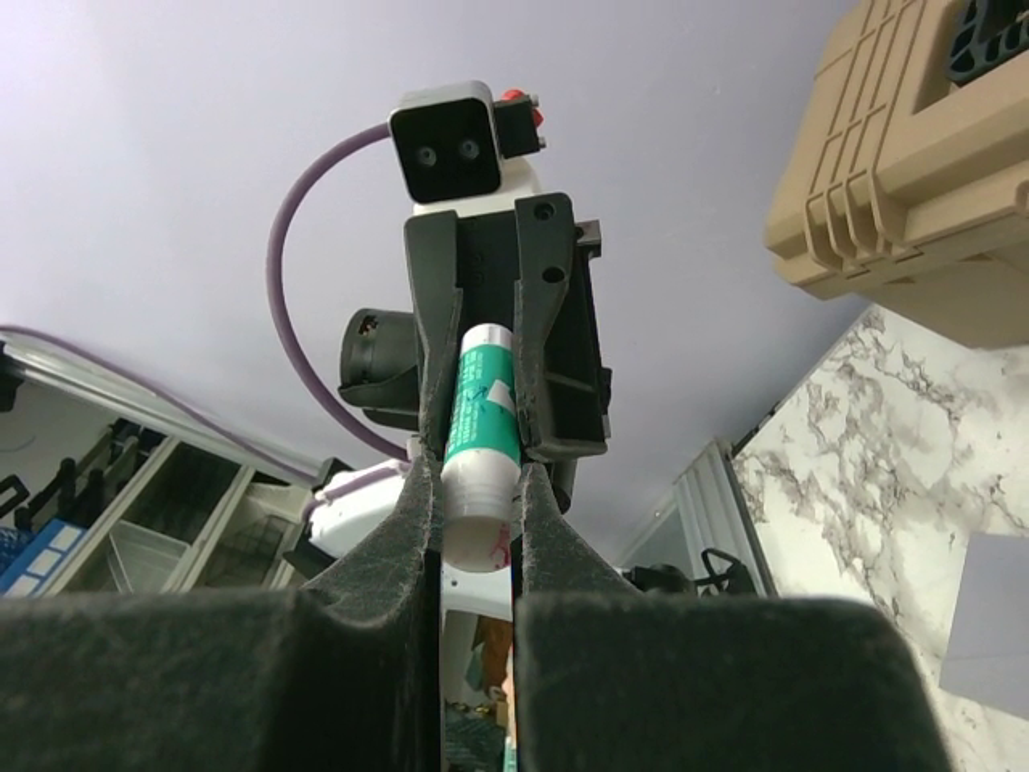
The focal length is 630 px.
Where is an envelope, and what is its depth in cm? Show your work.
Pixel: (984, 671)
Endpoints: (983, 534), (983, 703)
Apparent span = 703 - 534 = 169 px
Real span ≈ 11.1 cm
Depth = focal length · real span / apparent span = 630 · 11.1 / 169 = 41.4 cm
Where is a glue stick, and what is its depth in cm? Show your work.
Pixel: (484, 451)
Endpoints: (447, 448), (520, 448)
Apparent span = 520 - 447 = 73 px
Real span ≈ 1.8 cm
Depth = focal length · real span / apparent span = 630 · 1.8 / 73 = 15.5 cm
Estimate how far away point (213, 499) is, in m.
2.596
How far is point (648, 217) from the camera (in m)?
0.667
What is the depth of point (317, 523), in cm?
49.9
